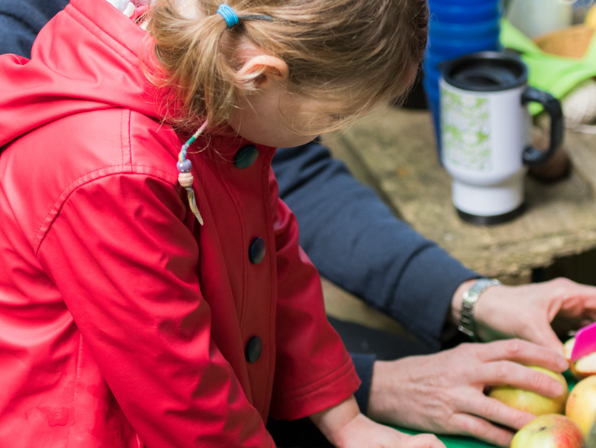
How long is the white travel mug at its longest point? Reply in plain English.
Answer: close to 0.17 m
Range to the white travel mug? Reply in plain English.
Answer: I'd estimate 1.52 m.
